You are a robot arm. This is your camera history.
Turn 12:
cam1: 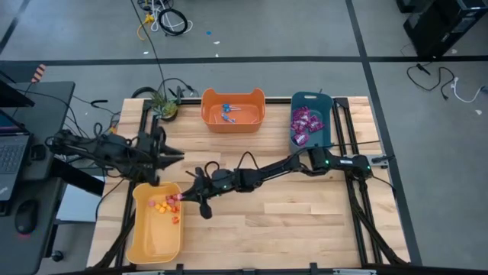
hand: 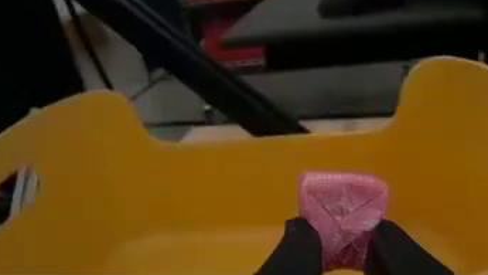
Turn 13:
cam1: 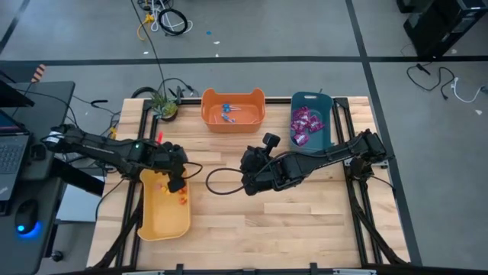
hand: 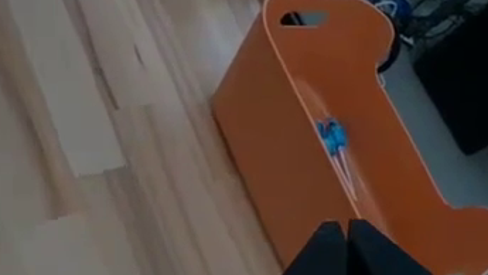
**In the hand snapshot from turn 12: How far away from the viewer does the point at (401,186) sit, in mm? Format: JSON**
{"answer_mm": 287}

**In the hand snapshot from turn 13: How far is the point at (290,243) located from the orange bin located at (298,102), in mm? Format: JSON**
{"answer_mm": 121}

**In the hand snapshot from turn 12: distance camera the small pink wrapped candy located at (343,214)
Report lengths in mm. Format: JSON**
{"answer_mm": 97}

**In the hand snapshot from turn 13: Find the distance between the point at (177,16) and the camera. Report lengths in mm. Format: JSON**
{"answer_mm": 477}

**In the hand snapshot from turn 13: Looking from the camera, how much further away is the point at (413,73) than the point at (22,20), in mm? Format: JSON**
{"answer_mm": 2089}

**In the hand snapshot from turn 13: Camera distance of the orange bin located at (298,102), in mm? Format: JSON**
{"answer_mm": 327}

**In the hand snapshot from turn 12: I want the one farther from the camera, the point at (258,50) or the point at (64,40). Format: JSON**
{"answer": "point at (258,50)"}

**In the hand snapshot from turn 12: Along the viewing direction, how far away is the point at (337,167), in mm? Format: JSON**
{"answer_mm": 295}

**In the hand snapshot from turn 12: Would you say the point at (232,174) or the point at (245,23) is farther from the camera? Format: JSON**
{"answer": "point at (245,23)"}

